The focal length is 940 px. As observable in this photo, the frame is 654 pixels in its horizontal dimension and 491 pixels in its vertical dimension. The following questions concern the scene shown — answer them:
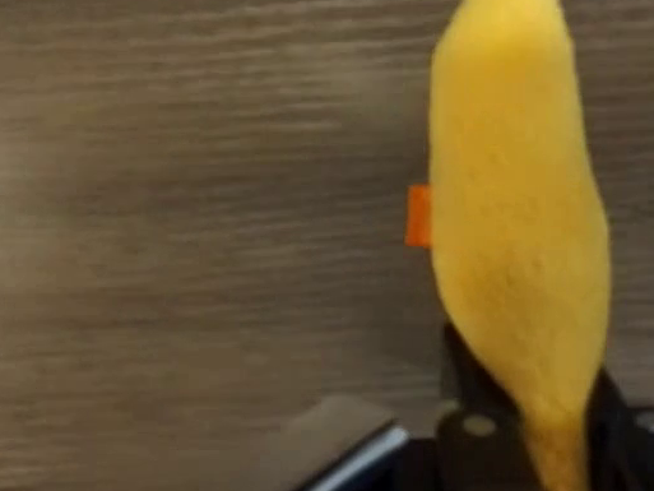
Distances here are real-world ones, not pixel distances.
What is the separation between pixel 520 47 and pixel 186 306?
11.2cm

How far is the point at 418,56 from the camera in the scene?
197 millimetres

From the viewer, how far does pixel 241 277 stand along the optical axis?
0.222 m

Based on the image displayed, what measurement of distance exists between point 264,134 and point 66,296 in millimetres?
66

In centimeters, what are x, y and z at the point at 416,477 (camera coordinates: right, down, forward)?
(1.2, 3.1, 12.4)

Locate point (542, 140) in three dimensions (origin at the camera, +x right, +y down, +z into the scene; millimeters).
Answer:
(34, -16, 146)

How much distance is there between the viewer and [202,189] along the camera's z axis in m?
0.215

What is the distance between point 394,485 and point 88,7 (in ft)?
0.427

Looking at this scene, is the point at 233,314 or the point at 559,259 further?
the point at 233,314

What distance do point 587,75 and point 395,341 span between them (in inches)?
2.94

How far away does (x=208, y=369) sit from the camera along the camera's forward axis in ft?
0.761

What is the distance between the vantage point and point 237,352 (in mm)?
229

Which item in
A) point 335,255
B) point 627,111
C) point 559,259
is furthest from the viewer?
point 335,255

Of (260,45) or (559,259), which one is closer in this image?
(559,259)

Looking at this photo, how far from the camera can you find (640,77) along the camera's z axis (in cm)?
19.2

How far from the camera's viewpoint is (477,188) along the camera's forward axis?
5.86 inches

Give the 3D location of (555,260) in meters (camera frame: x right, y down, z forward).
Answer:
(0.036, 0.002, 0.144)

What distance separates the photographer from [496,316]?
0.479 ft

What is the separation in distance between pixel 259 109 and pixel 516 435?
0.351 ft

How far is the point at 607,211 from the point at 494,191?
6.6cm

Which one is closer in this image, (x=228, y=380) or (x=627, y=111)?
(x=627, y=111)

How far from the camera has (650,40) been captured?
0.189 m

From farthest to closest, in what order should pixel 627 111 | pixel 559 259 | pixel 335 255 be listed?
pixel 335 255 > pixel 627 111 > pixel 559 259
